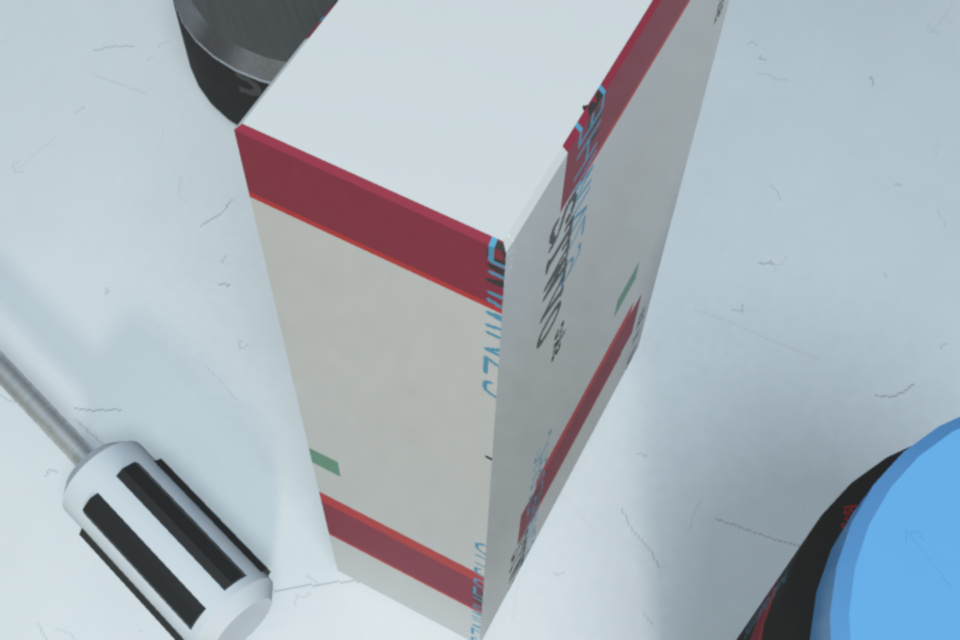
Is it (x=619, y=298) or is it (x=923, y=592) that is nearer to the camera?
(x=923, y=592)

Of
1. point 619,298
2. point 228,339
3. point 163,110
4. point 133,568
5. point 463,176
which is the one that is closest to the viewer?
point 463,176

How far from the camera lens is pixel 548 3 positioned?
0.17 m

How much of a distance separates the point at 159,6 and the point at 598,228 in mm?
229

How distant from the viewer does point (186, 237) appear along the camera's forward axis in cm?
34.2

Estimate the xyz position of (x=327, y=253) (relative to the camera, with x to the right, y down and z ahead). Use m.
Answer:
(-0.020, -0.009, 0.170)

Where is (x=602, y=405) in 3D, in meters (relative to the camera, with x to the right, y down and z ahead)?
(0.029, 0.020, 0.309)

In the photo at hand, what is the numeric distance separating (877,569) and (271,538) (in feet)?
0.54

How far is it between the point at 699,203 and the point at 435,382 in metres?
0.18

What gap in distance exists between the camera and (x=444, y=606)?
0.28m

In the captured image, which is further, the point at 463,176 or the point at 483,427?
the point at 483,427

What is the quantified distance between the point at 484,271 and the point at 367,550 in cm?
13.2

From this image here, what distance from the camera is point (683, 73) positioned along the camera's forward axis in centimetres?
20.8

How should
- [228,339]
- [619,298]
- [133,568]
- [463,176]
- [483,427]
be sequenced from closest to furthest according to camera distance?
[463,176]
[483,427]
[619,298]
[133,568]
[228,339]

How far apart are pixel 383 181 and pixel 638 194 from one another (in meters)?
0.08

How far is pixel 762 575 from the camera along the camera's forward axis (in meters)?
0.30

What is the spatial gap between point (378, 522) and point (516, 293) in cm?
10.3

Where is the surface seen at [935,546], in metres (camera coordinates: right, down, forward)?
(0.061, 0.030, 0.175)

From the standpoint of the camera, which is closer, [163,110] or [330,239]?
[330,239]

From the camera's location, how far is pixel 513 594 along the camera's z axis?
0.30 m

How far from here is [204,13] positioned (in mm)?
334

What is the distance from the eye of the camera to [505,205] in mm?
150

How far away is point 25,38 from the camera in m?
0.37
